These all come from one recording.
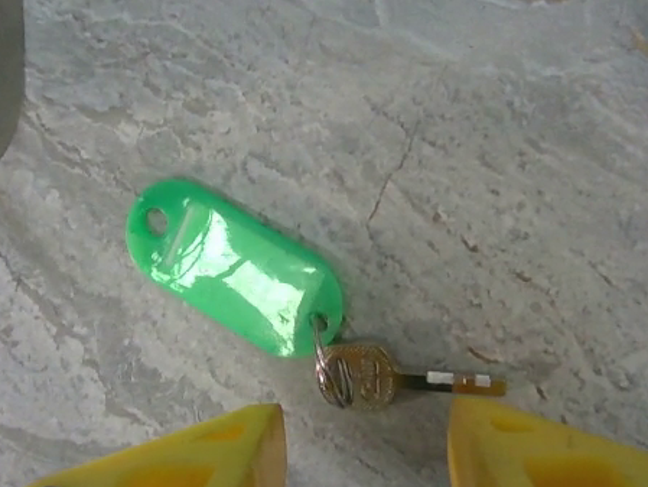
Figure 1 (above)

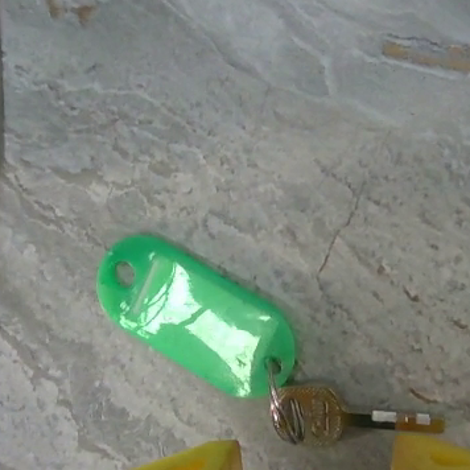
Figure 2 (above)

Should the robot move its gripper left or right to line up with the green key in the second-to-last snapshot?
Left.
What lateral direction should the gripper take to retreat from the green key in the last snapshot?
Right.
